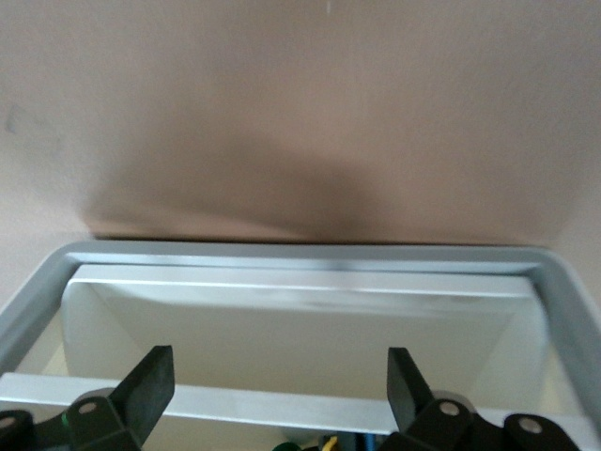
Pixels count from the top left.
pre-approach gripper alignment for the white bar at 282,405 (mm; positive means right and down): 2, 6
in-hand camera vertical offset from the tool axis to the grey-rimmed white drawer at 282,256 (mm; count down as positive): -45
forward distance from the fingertips along the tool axis to the grey-rimmed white drawer at 282,256 (mm): 37
